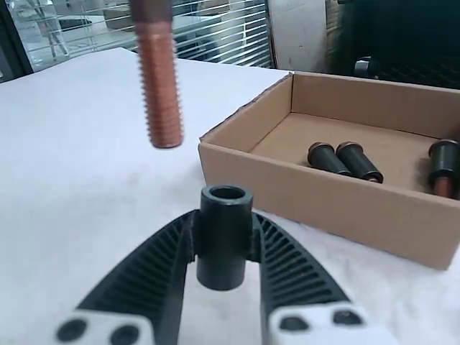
Before I do anything, I need to know how wide the dark sleeve is. Reply in plain English.
Answer: Width-wise, the dark sleeve comes in at 1.0 inches.
Guess the length of the dark sleeve. Reply in plain English.
Answer: The estimated length of the dark sleeve is 1.6 inches.
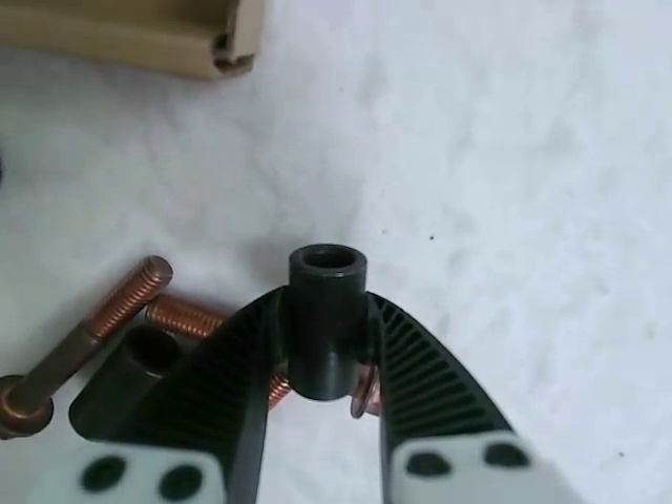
Before I do anything, I need to know how wide the black sleeve is. Reply in plain English.
Answer: Width-wise, the black sleeve comes in at 0.8 inches.
Guess the length of the black sleeve. Reply in plain English.
Answer: The estimated length of the black sleeve is 1.6 inches.
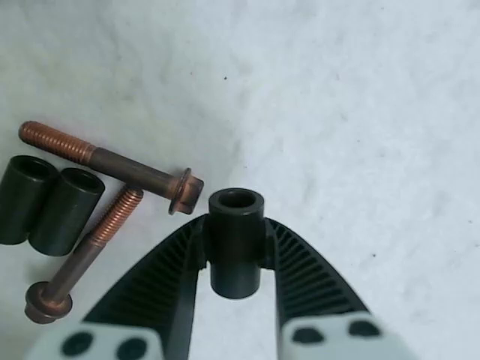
Before I do anything, I need to know how wide the sleeve is. Reply in plain English.
Answer: Width-wise, the sleeve comes in at 0.9 inches.
Guess the length of the sleeve. Reply in plain English.
Answer: The estimated length of the sleeve is 1.6 inches.
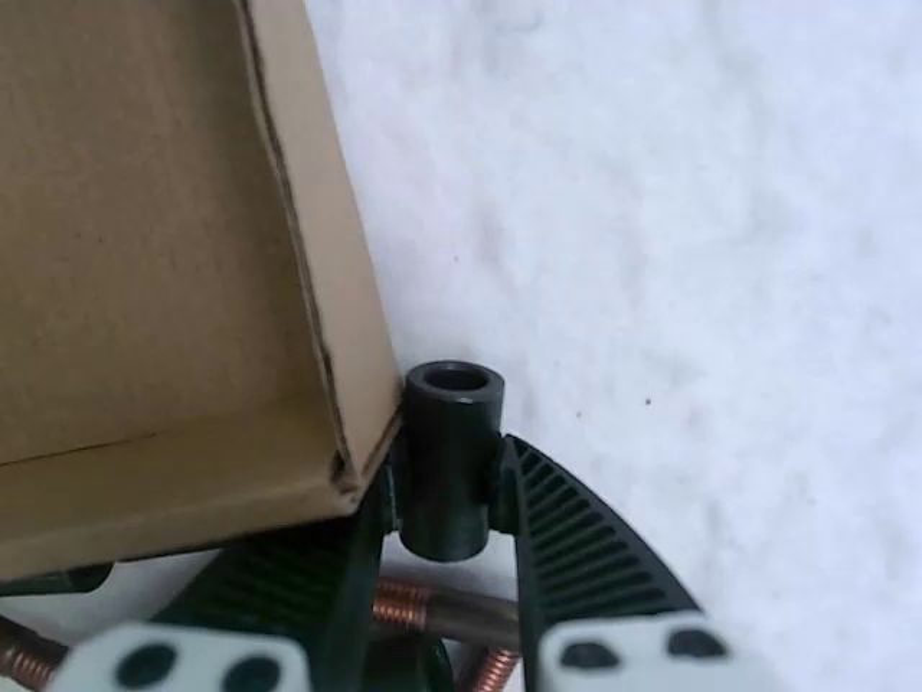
Before I do anything, I need to know how wide the upright black sleeve is. Reply in plain English.
Answer: Width-wise, the upright black sleeve comes in at 0.7 inches.
Guess the length of the upright black sleeve. Reply in plain English.
Answer: The estimated length of the upright black sleeve is 1.5 inches.
